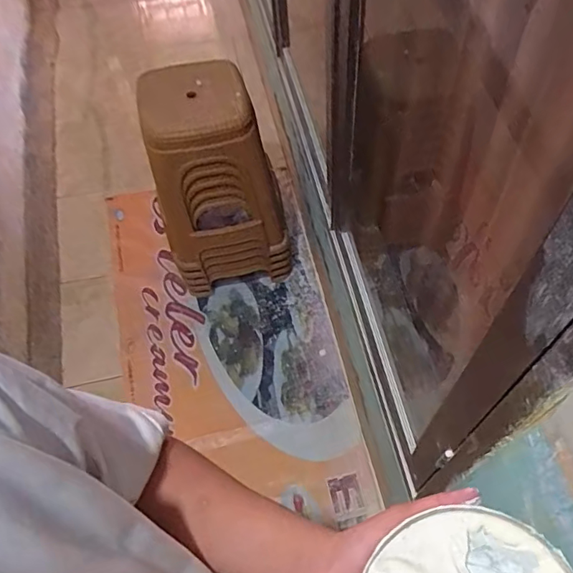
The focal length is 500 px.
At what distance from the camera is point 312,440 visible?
4.670 feet

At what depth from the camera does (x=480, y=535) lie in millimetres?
307

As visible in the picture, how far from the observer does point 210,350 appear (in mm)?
1602

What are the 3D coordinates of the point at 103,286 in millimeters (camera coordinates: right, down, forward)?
(-593, 13, 1730)

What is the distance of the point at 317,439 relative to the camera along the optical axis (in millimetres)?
1422

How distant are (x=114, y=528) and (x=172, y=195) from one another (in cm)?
121.1

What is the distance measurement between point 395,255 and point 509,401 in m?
1.278

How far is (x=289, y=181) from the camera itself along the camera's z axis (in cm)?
202.3

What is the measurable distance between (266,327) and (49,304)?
2.285 ft

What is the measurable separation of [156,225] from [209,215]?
0.186m

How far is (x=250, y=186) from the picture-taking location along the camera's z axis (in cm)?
142.7

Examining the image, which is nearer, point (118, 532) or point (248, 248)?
point (118, 532)

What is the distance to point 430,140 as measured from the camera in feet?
4.659

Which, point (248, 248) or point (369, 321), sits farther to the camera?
point (248, 248)

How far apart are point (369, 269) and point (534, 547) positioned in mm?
1448

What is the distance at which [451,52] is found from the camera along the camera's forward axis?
3.979ft

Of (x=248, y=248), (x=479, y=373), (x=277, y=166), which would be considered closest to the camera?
(x=479, y=373)

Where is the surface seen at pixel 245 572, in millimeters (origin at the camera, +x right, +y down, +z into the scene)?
(-30, 210, 341)

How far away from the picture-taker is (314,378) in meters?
1.517

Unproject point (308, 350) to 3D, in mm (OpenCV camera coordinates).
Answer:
(75, 210, 1580)

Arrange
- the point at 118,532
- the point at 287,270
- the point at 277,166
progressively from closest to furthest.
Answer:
the point at 118,532
the point at 287,270
the point at 277,166

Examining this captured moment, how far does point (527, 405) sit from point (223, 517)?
291 millimetres
